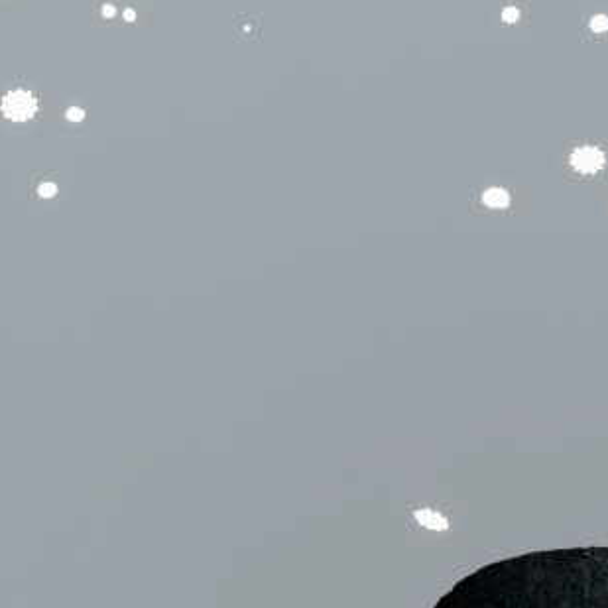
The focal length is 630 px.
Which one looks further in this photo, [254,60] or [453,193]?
[254,60]

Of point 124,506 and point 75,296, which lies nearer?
point 124,506

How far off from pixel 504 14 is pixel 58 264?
4.54 meters

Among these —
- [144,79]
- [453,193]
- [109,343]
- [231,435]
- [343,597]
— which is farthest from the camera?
[144,79]

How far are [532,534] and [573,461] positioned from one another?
0.62 metres

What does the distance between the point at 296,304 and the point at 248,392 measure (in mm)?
996

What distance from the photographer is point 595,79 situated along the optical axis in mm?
8451

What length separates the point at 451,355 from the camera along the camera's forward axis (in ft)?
16.6

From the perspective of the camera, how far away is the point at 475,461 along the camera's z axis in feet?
14.5

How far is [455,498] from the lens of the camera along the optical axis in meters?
4.22

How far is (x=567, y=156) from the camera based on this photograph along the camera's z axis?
711 centimetres

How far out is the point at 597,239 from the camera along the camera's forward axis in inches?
239

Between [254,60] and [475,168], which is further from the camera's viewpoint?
[254,60]

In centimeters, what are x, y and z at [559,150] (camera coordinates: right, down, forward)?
(276, -173, 719)

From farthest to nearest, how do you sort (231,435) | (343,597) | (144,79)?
1. (144,79)
2. (231,435)
3. (343,597)

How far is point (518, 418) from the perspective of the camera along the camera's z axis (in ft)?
15.3

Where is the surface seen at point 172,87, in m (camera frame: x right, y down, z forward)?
(-1.92, -3.16, 8.65)

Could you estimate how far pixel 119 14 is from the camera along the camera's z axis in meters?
11.1

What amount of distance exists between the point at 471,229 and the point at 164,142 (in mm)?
3755

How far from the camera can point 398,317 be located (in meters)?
5.33

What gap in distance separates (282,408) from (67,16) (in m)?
10.1

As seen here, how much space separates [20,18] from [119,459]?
412 inches

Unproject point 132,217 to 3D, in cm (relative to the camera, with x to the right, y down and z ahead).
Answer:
(-180, -92, 636)
